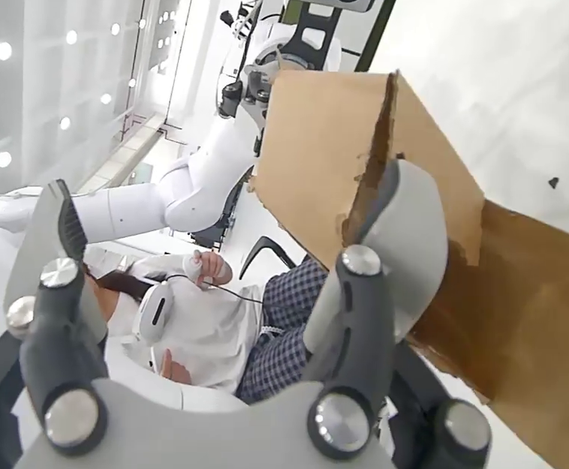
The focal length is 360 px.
Give the 3D distance separating the spot at x=114, y=118 and the spot at x=450, y=431. Tell me briefly.
It comes to 691.2 cm.

Let me know whether the spot at x=477, y=158 is farther from the camera than 83 cm. Write 1 for yes and 0 for no.
0

How far back from the lens is the spot at x=114, y=118? Tell me briefly.
About 587.2 cm from the camera.

Camera distance of the spot at x=206, y=10? Tell me briefly.
I'd say 553.9 cm.

